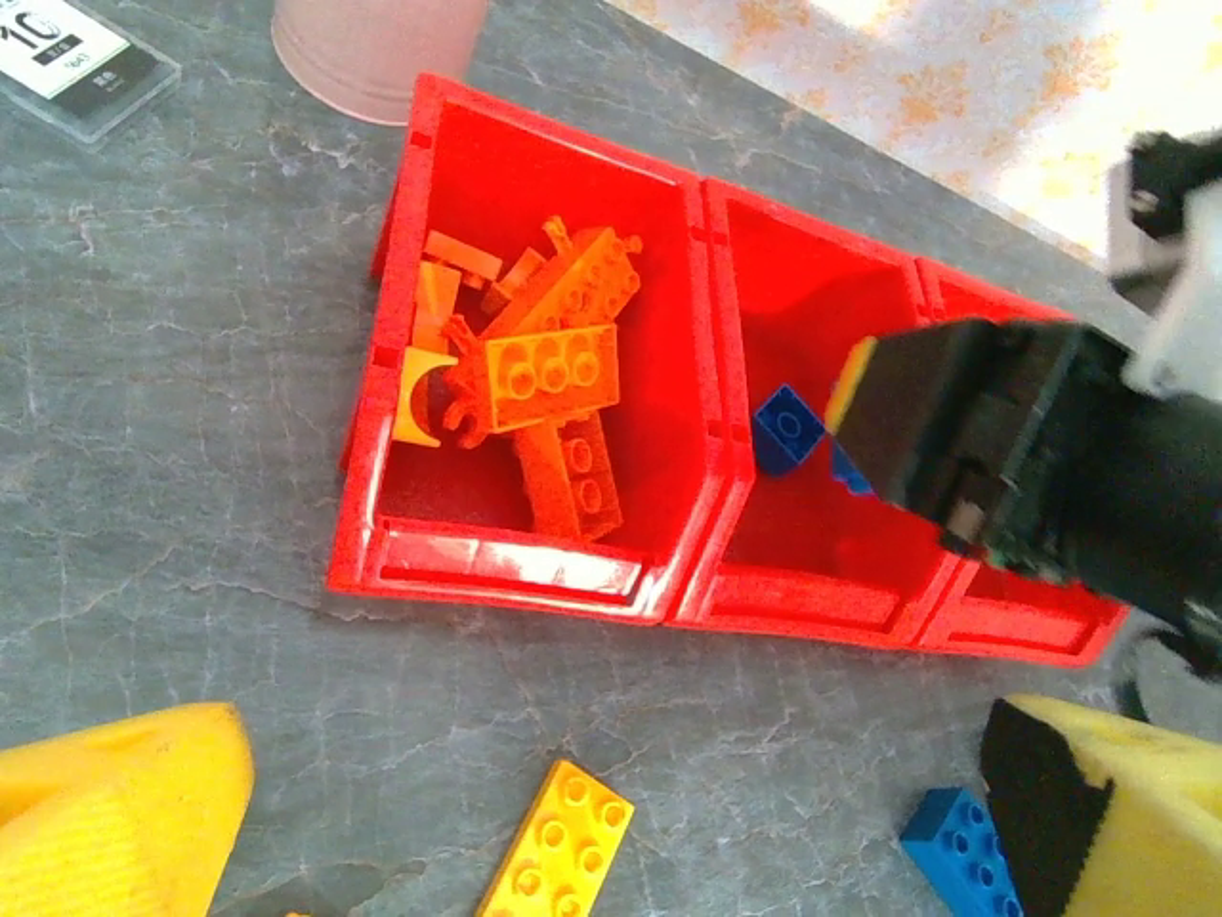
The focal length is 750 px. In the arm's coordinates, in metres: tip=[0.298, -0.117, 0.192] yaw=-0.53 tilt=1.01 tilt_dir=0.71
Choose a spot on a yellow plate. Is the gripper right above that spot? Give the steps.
Yellow plate: at (556, 843)
Where the gripper would land: (354, 804)
Gap right in the image ≈ 0.065 m
Gap up in the image ≈ -0.010 m
Image right, in the arm's axes = (cos(yaw), sin(yaw)) = (cos(-0.53), sin(-0.53)) = (0.863, -0.506)
Image up, in the arm's axes = (-sin(yaw), cos(yaw)) = (0.506, 0.863)
Move = gap right × image right + gap up × image up = 0.065 × (0.863, -0.506) + (-0.010) × (0.506, 0.863) = (0.051, -0.042) m
Goal = tip + move = (0.298, -0.117) + (0.051, -0.042) = (0.349, -0.159) m
Length of the move = √(0.051² + (-0.042)²) = 0.066 m
Lined up (within 0.02 m)? 0.066 ≥ 0.02, so no
